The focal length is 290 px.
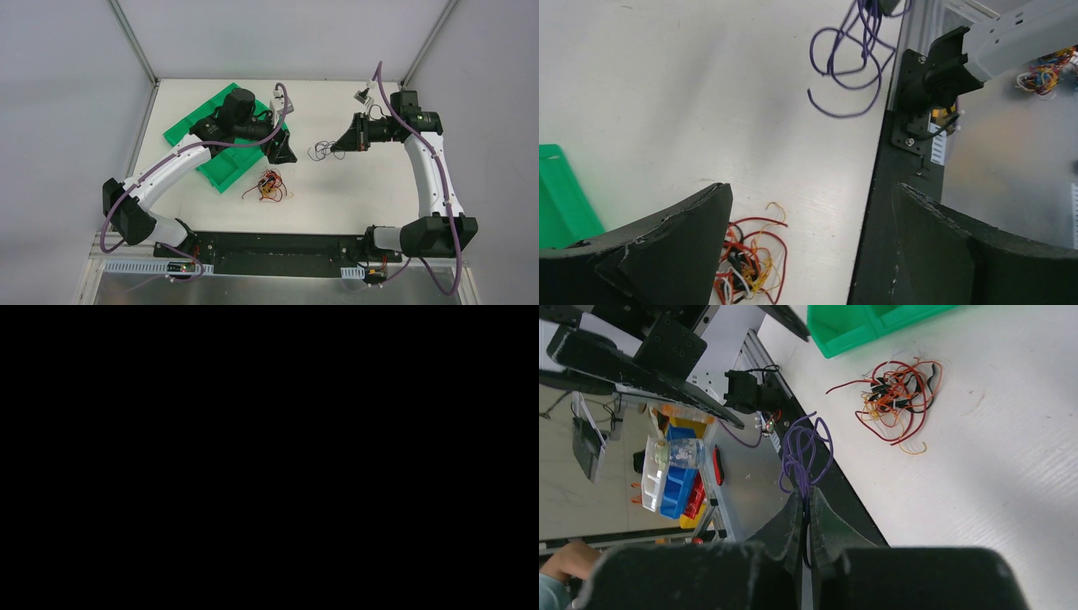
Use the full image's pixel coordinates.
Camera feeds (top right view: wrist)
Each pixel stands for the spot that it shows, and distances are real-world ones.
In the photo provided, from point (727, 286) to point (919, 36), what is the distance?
21.28 inches

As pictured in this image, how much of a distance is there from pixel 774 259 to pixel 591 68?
1.111ft

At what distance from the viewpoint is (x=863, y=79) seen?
50.1 cm

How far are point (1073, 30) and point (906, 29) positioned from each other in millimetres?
293

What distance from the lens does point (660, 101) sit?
0.389 meters

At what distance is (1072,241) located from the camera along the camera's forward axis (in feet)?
1.888

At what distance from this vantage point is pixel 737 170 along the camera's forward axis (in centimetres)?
40.0

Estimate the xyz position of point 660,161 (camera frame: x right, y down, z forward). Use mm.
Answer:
(-188, 12, 373)

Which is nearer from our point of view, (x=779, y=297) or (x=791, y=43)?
(x=779, y=297)

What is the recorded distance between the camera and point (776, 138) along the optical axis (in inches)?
16.87

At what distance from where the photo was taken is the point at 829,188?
0.436 m

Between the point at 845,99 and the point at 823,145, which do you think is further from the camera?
the point at 845,99

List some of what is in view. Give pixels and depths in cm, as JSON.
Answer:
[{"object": "white table", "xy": [658, 77], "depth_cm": 39.6}]

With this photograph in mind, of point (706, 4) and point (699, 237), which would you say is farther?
point (706, 4)

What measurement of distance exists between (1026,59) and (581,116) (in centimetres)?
54.7

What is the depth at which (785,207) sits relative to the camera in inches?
16.10

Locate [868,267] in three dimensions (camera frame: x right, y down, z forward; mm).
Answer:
(88, 168, 427)

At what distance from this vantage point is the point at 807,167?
433mm
